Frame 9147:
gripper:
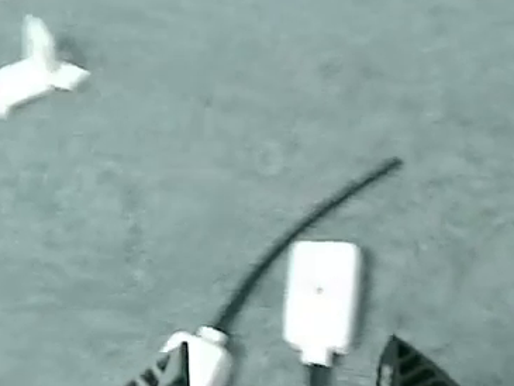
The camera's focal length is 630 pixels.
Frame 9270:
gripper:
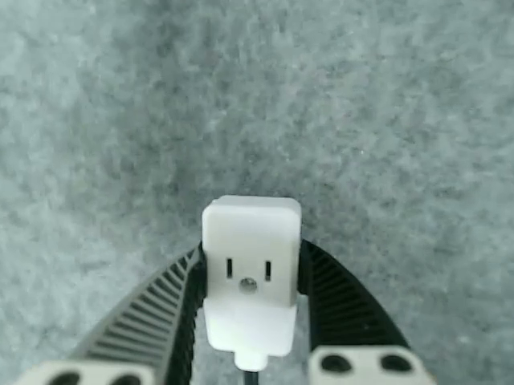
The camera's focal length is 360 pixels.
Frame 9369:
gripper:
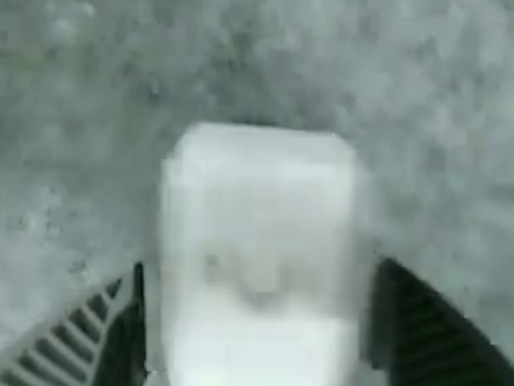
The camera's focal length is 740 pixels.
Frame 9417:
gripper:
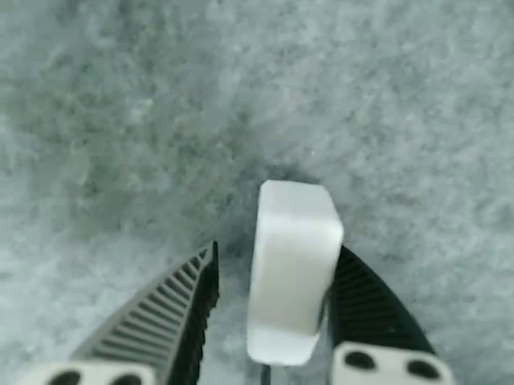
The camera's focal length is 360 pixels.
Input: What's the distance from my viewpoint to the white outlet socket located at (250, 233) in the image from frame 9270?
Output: Maybe 11.2cm.
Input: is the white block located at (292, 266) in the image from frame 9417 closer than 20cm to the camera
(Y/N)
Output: Y
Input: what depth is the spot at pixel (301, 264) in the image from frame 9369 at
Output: It's roughly 11.2cm from the lens.
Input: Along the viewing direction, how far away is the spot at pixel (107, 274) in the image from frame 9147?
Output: 33.7cm.
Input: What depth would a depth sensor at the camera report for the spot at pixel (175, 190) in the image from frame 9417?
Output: Approximately 11.8cm.
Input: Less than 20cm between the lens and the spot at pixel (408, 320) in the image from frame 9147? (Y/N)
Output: N
